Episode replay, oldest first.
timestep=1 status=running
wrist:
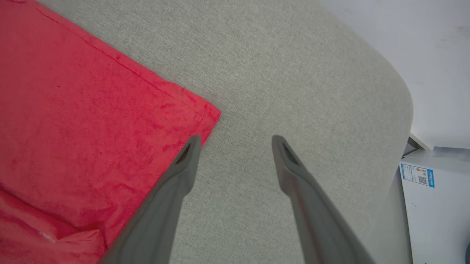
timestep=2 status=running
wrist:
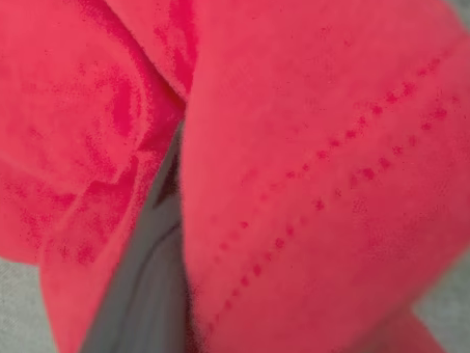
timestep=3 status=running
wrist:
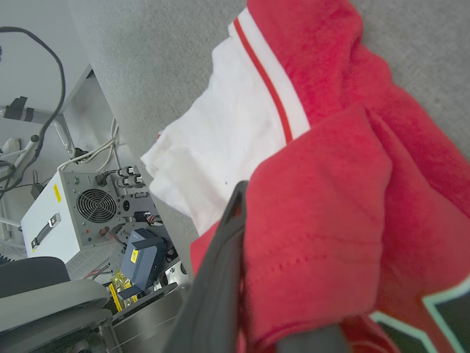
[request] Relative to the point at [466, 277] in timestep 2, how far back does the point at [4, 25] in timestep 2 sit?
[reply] By about 2.4 centimeters.
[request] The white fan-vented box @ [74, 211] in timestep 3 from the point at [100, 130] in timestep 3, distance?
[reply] About 44.7 centimeters, straight-line.
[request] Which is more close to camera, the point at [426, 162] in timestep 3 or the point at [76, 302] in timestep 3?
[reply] That would be the point at [426, 162] in timestep 3.
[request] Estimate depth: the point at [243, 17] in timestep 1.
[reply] About 20.3 centimeters from the camera.
